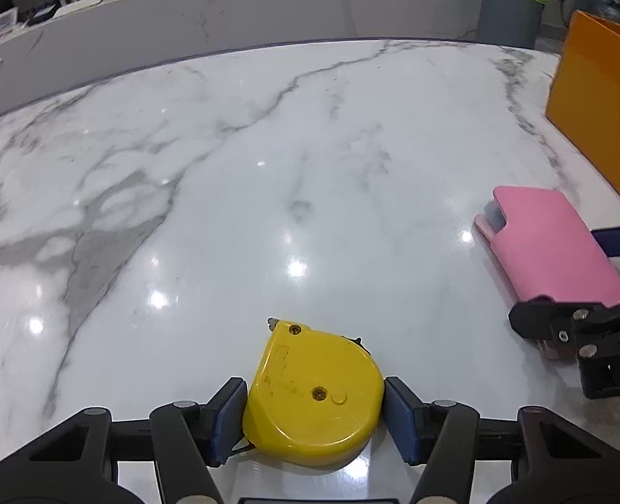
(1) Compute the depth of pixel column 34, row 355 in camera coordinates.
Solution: The depth is 173 mm.
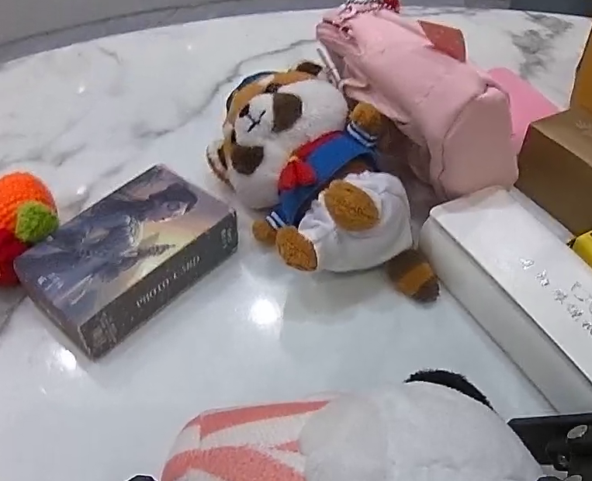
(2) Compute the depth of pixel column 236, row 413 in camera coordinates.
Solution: The depth is 145 mm.
